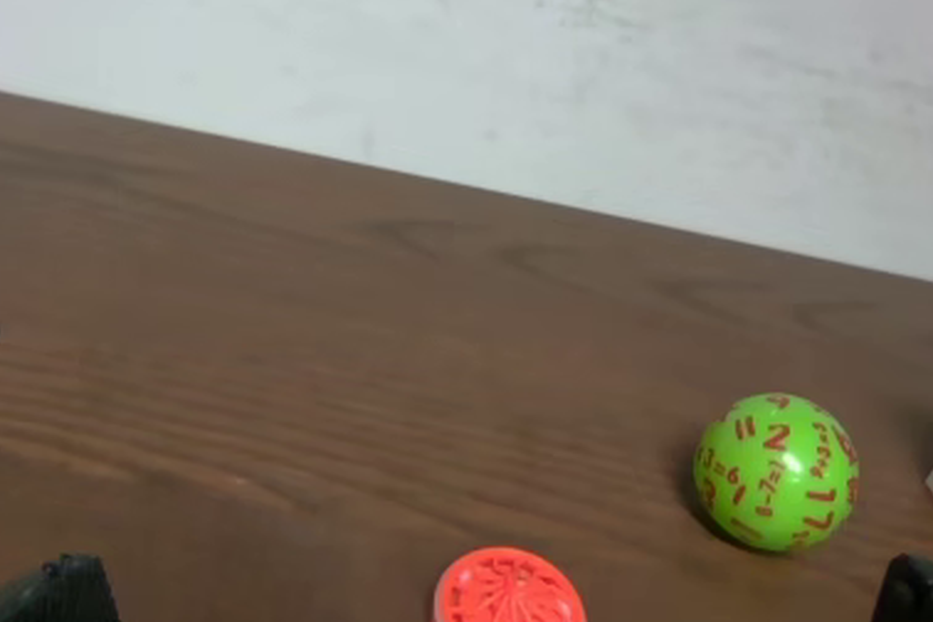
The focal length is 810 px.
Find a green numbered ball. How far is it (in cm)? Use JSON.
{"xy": [778, 457], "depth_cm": 31.6}
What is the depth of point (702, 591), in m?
0.323
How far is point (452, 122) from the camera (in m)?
0.572
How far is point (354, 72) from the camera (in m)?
0.553
